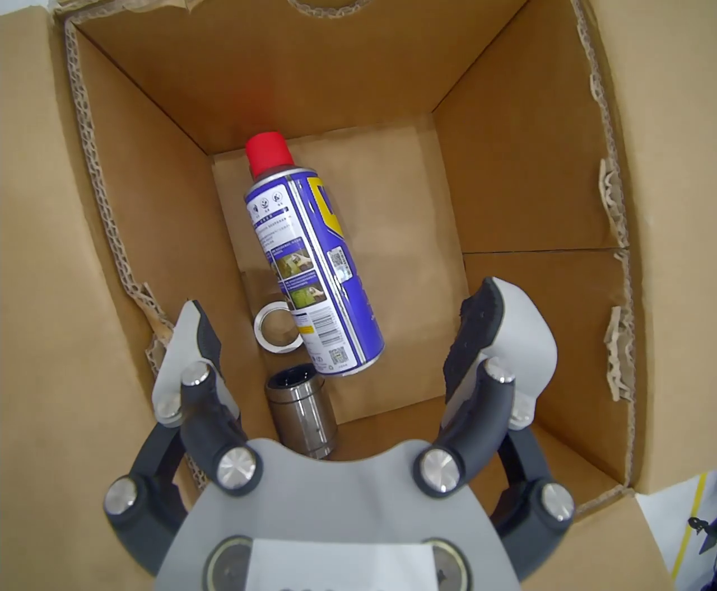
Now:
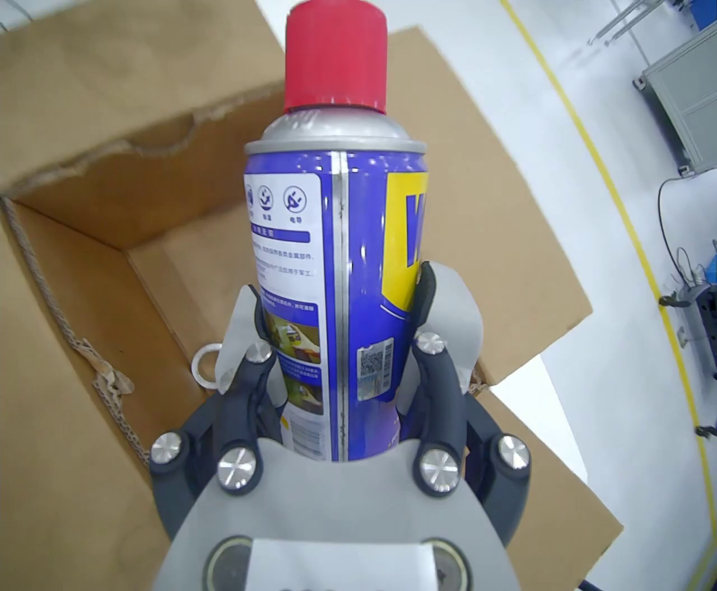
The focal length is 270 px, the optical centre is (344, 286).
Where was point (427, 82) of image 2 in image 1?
out of view
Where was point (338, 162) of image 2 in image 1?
moved
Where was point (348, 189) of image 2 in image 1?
moved
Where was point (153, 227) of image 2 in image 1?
[252, 133]
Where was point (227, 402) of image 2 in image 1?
on the gripper
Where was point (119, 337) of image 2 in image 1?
[189, 276]
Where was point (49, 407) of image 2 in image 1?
[74, 376]
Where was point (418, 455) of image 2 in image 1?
on the gripper
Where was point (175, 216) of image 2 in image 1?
[282, 125]
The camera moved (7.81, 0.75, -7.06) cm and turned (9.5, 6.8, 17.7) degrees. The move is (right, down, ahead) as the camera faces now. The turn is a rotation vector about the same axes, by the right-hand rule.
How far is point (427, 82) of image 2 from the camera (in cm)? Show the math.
Same point in image 1: out of view, so can't triangulate
Estimated depth ≈ 21.9 cm
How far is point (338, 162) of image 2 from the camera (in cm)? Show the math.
Same point in image 1: it moved, so can't triangulate
Estimated depth ≈ 7.0 cm
